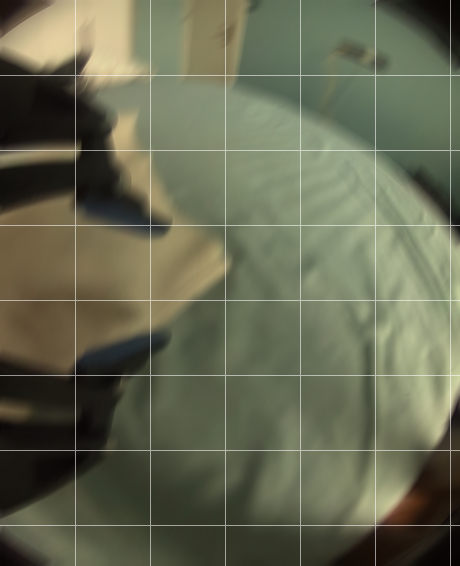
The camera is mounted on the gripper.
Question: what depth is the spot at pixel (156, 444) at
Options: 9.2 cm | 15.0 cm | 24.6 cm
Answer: 9.2 cm

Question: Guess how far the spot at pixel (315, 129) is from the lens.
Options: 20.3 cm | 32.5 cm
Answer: 32.5 cm

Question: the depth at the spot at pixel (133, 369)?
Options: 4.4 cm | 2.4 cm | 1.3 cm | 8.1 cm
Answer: 8.1 cm

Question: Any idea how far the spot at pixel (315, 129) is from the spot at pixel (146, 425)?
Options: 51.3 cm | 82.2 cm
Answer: 51.3 cm

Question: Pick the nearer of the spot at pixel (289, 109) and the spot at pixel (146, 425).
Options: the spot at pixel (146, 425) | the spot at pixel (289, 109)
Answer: the spot at pixel (146, 425)

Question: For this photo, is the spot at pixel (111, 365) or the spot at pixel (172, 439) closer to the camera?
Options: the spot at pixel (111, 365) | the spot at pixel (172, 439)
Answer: the spot at pixel (111, 365)

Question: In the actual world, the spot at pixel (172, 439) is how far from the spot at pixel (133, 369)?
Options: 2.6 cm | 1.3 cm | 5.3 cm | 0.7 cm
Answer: 5.3 cm

